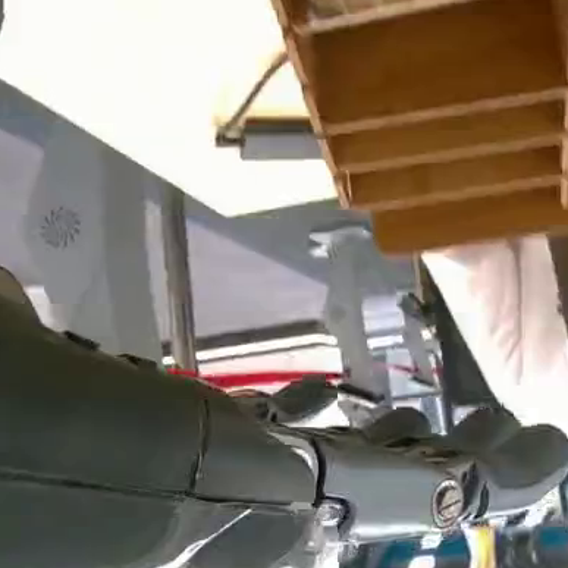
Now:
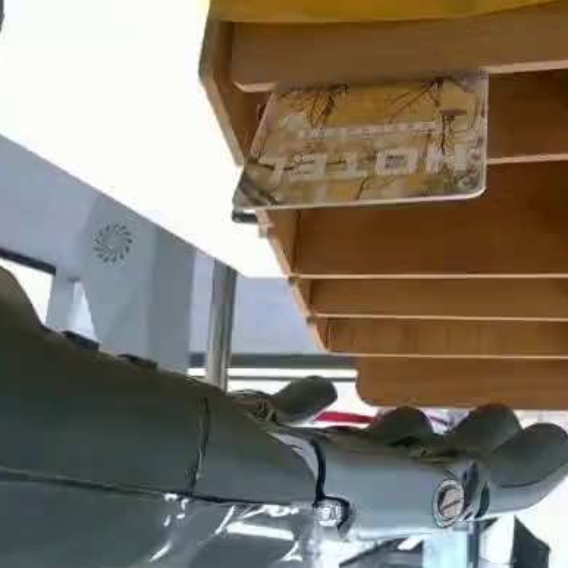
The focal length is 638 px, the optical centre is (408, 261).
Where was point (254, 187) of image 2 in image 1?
[324, 7]
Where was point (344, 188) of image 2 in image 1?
out of view
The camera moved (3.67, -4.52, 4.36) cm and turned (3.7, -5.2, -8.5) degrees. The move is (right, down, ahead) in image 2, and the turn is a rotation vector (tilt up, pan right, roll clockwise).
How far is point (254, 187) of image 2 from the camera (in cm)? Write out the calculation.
Match in image 1: (324, 7)
Lens distortion: small
With the camera's turn undone = (324, 7) rotated by (-3.7, 5.2, 8.5) degrees = (418, 50)
Disparity in x = 418 - 254 = 164 px
Pixels from centre = 418 - 408 = 10 px
Depth = (focal length * move right - pixels from centre * move ahead) / disparity = (638 * 3.67 - 10 * 4.36) / 164 = (2341.46 - 43.6) / 164 = 2297.86 / 164 = 14.0 cm
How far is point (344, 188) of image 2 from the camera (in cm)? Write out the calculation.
Match in image 1: out of view, so can't triangulate
Depth by eye: about 13.6 cm
